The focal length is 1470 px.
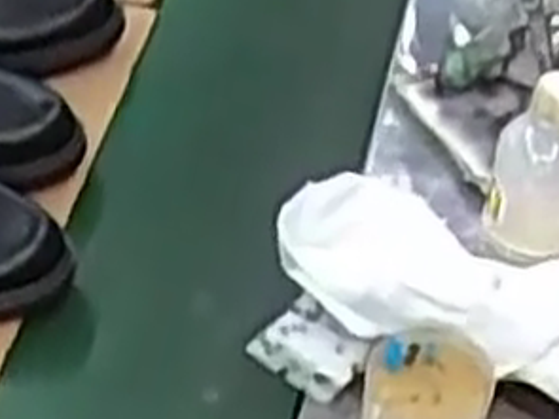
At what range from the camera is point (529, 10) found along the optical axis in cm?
92.0

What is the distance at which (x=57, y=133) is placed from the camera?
931 mm

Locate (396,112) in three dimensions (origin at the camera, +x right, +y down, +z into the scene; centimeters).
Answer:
(7.8, -6.4, 97.9)

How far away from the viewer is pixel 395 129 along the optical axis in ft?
3.176

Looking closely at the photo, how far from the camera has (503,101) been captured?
948mm

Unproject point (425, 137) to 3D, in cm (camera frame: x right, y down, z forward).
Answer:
(9.6, -4.7, 96.2)

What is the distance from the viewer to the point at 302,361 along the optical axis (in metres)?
0.779

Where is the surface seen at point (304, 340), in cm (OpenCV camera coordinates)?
(1.3, 7.0, 77.8)

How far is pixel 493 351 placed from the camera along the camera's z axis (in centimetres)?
75.8

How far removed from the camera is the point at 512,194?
83.3 cm

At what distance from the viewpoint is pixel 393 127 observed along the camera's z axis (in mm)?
968

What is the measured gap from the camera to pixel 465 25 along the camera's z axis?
3.220 feet
